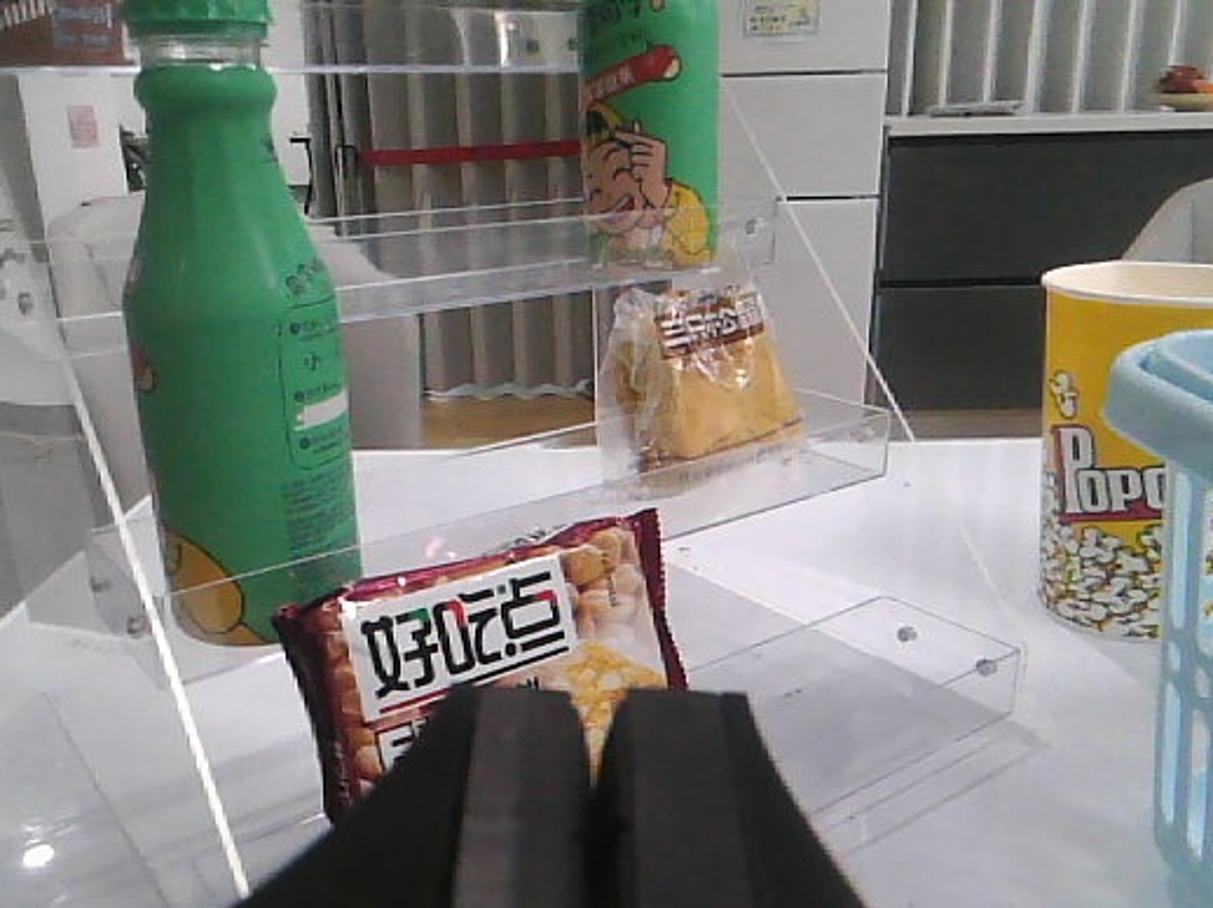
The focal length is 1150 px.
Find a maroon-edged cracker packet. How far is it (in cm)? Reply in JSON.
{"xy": [492, 658], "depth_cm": 37.1}
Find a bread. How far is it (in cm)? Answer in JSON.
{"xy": [703, 377], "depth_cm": 49.6}
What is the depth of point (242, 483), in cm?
36.4
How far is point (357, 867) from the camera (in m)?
0.083
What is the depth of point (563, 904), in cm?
8.2
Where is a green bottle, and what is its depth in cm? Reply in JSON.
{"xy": [235, 352], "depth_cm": 35.0}
